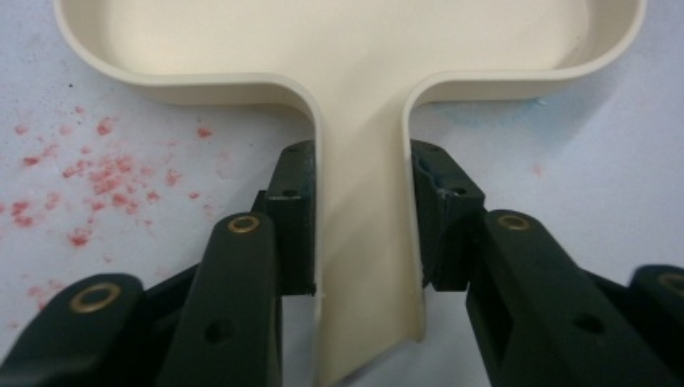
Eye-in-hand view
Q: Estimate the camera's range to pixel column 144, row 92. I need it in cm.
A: Around 9.2 centimetres.
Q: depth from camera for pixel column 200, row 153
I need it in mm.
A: Maybe 116 millimetres.
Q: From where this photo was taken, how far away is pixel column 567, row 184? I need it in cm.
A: It's roughly 11.8 centimetres from the lens.
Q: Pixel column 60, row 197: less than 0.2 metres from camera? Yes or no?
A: Yes
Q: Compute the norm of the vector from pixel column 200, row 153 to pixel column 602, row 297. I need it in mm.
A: They're about 110 millimetres apart.
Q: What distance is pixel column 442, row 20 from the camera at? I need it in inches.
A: Maybe 4.5 inches.
